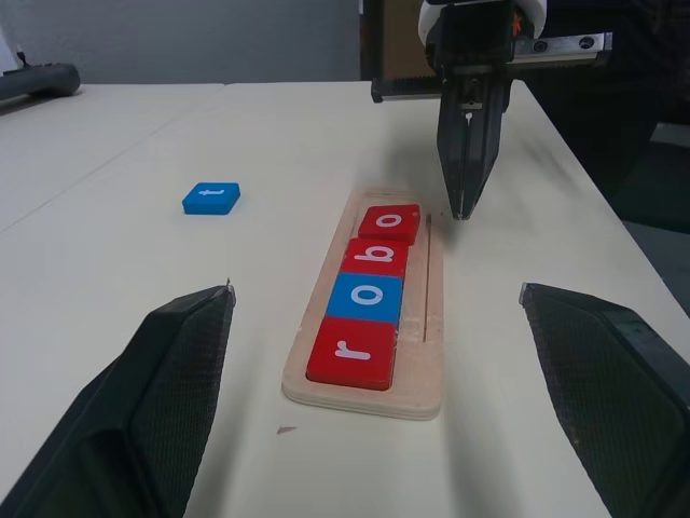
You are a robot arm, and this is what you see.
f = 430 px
What's the camera depth reading for the surface at column 211, row 206?
Options: 211 millimetres | 298 millimetres | 150 millimetres
298 millimetres
What's the camera depth reading for the surface at column 607, row 376?
Options: 72 millimetres | 137 millimetres
72 millimetres
What's the camera depth reading for the surface at column 468, row 147?
Options: 1225 millimetres | 396 millimetres | 225 millimetres | 696 millimetres
225 millimetres
What's the camera depth reading for the surface at column 304, row 398?
Options: 44 millimetres | 169 millimetres | 23 millimetres | 87 millimetres
169 millimetres
What's the camera depth reading for the surface at column 228, row 182?
Options: 320 millimetres | 503 millimetres
320 millimetres
What's the camera depth reading for the surface at column 464, row 87?
Options: 143 millimetres | 222 millimetres | 92 millimetres
222 millimetres
Determine whether the surface at column 413, row 243 is located at a distance greater than 140 millimetres from the camera.
Options: No | Yes
Yes
